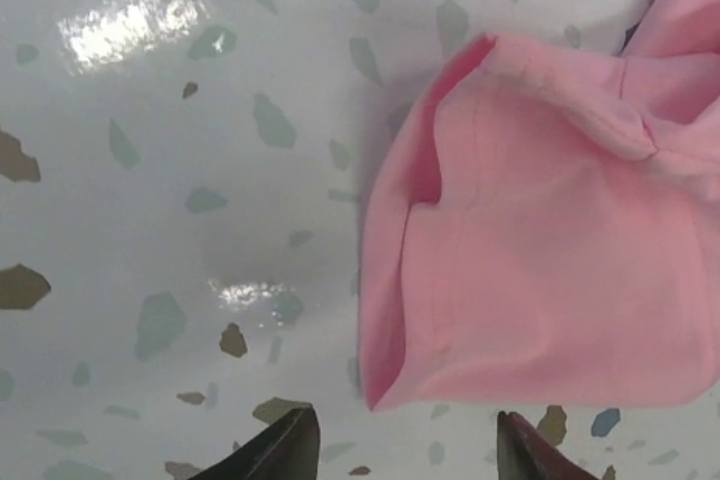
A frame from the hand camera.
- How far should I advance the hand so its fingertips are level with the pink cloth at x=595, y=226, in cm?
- About 8.7 cm, forward only.
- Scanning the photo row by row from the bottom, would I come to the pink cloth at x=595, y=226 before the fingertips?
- No.
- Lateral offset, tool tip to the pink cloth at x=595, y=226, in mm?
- 64 mm right, approximately.
